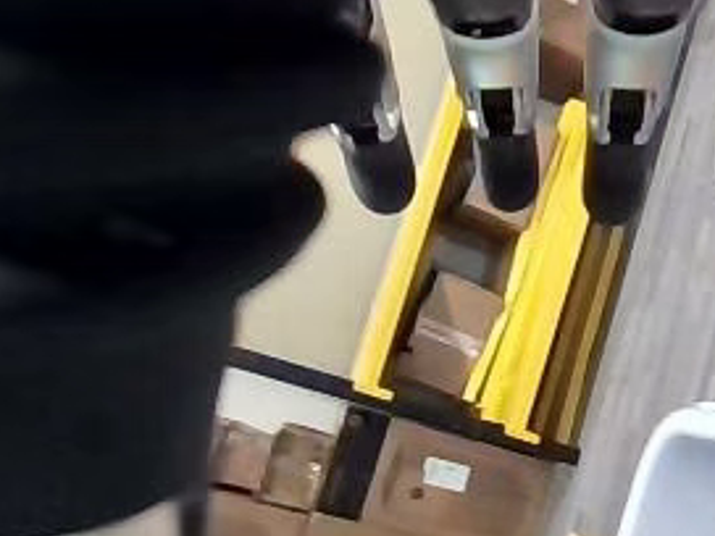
far object the spot at (611, 187) vs the spot at (293, 182): the spot at (611, 187)
far object the spot at (219, 88) vs the spot at (253, 379): the spot at (253, 379)
measured depth of the spot at (190, 398): 0.08 m
lens-to-spot at (119, 487) distance: 0.08 m
viewer distance to the spot at (166, 240): 0.07 m
